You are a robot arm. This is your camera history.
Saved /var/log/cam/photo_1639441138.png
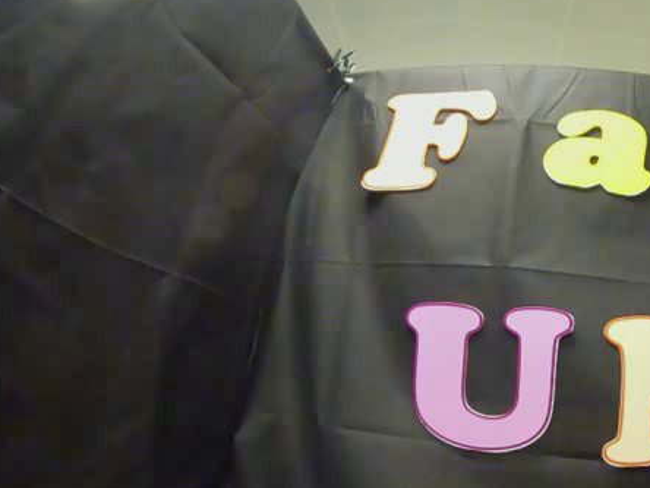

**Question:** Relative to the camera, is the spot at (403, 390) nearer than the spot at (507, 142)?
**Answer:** yes

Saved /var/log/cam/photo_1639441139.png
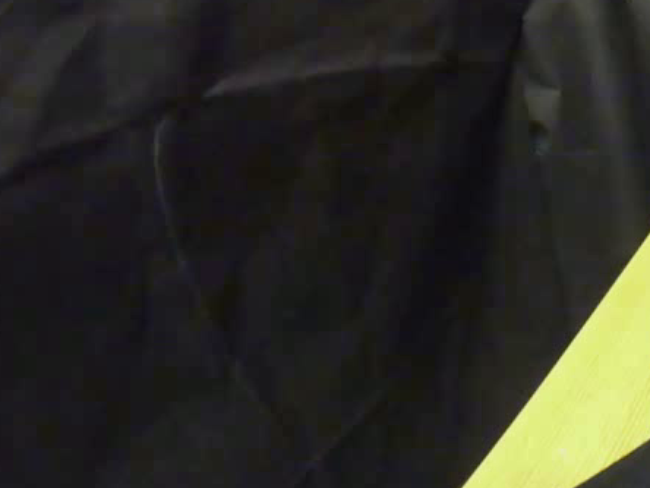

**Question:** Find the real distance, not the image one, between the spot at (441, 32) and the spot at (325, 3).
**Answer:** approx. 191 mm

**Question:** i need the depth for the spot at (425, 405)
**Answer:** approx. 540 mm

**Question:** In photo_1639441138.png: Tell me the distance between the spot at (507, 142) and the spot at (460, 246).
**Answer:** approx. 292 mm

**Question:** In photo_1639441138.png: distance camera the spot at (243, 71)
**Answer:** approx. 858 mm

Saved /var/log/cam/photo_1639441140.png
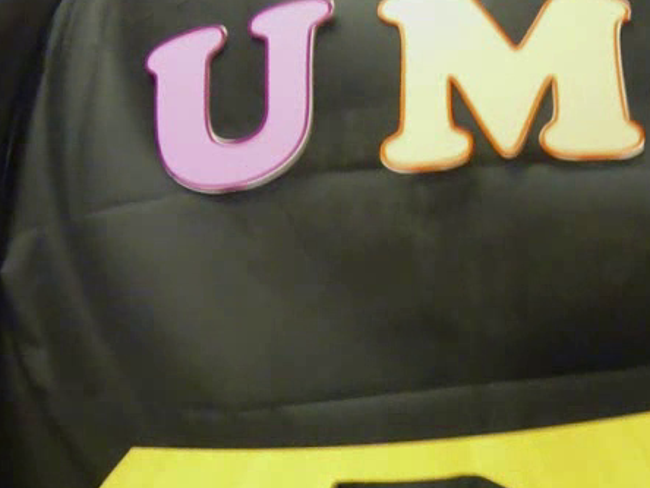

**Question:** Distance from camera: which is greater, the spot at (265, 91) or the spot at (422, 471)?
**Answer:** the spot at (265, 91)

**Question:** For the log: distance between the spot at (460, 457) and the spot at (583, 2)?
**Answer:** approx. 649 mm

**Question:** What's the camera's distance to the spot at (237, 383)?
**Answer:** approx. 677 mm

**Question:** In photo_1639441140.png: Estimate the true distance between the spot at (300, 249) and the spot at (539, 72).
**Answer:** approx. 391 mm

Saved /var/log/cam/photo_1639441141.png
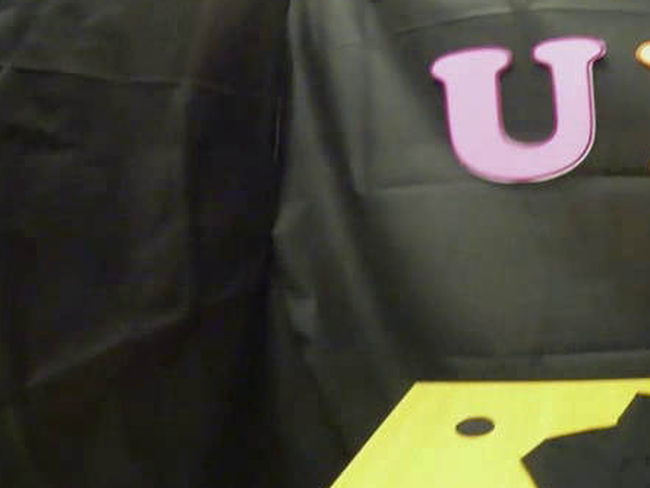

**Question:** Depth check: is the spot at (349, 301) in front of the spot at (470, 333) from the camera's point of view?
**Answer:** no

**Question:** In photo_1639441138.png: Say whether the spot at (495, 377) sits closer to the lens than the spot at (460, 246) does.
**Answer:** yes

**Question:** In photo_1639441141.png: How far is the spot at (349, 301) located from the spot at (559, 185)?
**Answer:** approx. 474 mm

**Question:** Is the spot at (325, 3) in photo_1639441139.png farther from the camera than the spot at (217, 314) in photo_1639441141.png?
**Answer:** no

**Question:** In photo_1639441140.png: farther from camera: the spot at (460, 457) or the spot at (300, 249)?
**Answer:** the spot at (300, 249)

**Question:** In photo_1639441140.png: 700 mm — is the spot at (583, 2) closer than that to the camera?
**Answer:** yes

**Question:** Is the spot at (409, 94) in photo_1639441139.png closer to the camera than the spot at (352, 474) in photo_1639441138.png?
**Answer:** yes

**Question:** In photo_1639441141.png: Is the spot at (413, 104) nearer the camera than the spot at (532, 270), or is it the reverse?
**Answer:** the spot at (532, 270)

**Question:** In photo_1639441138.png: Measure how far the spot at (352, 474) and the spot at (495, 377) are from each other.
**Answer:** approx. 347 mm

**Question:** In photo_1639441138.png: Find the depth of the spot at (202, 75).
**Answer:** approx. 758 mm

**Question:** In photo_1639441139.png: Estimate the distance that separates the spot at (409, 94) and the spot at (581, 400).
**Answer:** approx. 394 mm

